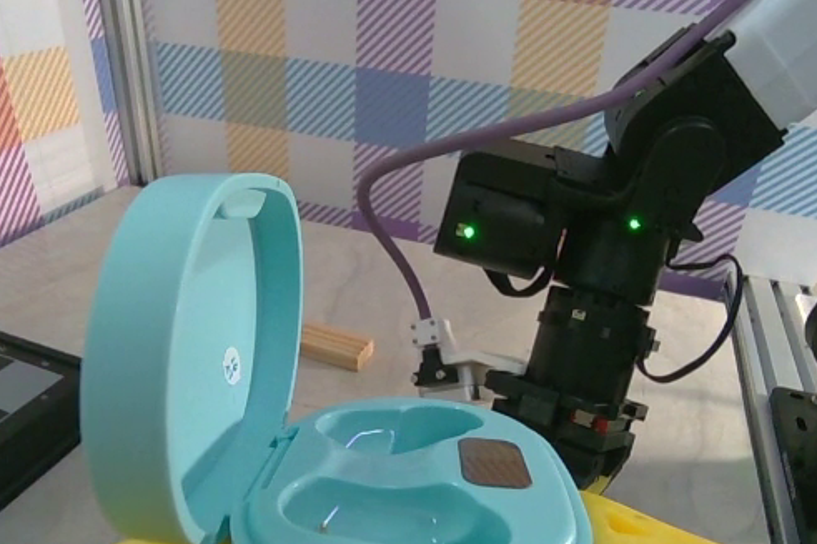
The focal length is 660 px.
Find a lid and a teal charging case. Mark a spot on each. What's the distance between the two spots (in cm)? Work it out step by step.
Lid: at (190, 443), depth ≈ 7.3 cm
Teal charging case: at (408, 534), depth ≈ 7.2 cm
Difference across the image ≈ 2.6 cm
Depth difference = 7.3 - 7.2 = 0.1 cm
Distance = √(difference across the image² + depth difference²) = √(2.6² + 0.1²) = 2.6 cm
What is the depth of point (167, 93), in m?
0.828
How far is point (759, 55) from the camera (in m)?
0.281
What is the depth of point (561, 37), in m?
0.654
